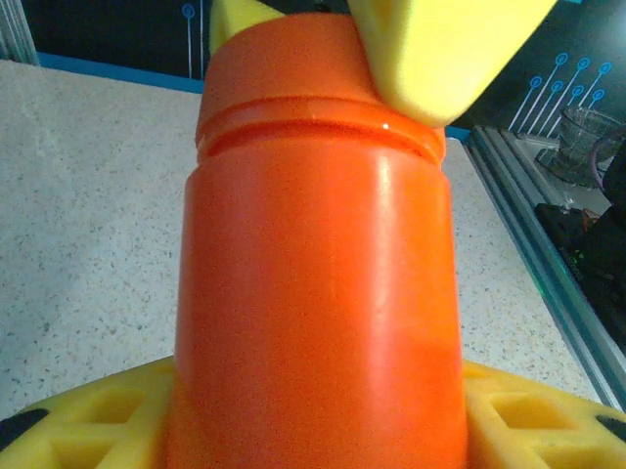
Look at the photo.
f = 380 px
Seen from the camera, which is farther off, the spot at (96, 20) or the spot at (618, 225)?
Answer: spot at (96, 20)
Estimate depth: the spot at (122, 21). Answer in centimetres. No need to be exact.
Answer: 55
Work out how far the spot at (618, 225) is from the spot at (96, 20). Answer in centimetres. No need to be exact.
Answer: 71
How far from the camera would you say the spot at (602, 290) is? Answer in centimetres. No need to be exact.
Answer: 39
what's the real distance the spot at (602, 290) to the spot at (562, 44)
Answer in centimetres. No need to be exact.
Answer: 39
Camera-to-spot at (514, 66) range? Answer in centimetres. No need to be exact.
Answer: 58
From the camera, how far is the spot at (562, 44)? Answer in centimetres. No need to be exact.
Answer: 56
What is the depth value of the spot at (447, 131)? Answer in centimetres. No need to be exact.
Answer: 64
